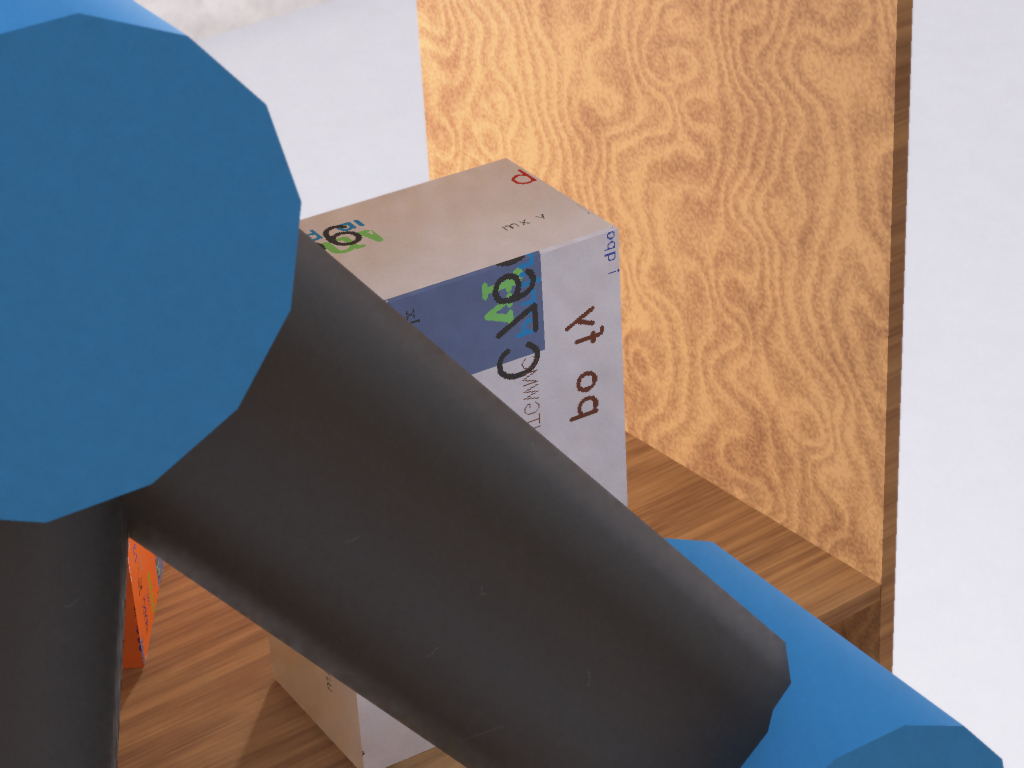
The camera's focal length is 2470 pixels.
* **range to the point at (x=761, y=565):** 81.4 cm
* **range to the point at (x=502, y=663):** 48.0 cm
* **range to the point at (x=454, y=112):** 91.5 cm
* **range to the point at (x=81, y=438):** 39.5 cm
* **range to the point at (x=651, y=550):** 51.0 cm
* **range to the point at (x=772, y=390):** 81.3 cm
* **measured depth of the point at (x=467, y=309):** 67.7 cm
